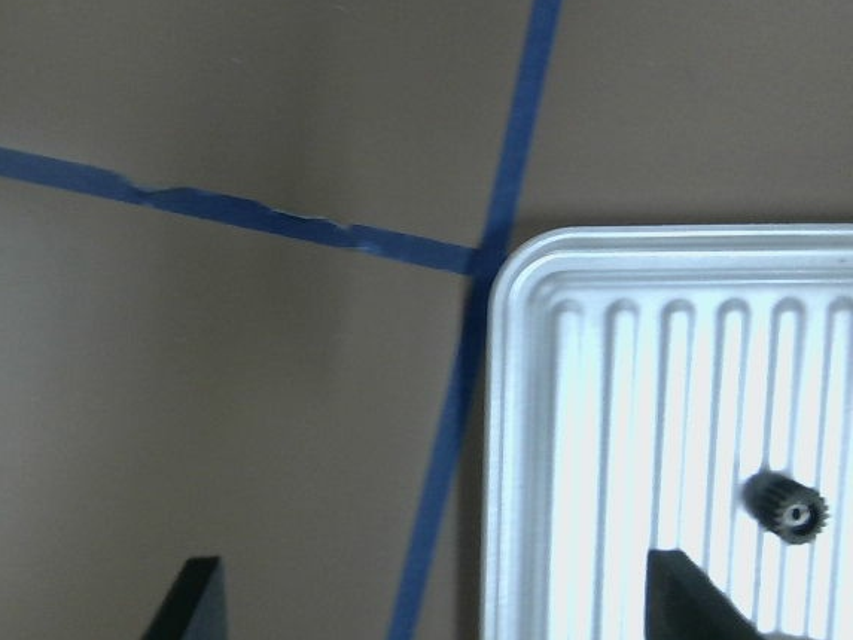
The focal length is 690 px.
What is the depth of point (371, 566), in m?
0.255
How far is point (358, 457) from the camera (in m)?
0.251
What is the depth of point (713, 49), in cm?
24.0
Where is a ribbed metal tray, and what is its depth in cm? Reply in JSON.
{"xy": [672, 360], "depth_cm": 24.8}
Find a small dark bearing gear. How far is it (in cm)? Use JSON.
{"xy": [788, 506], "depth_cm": 24.2}
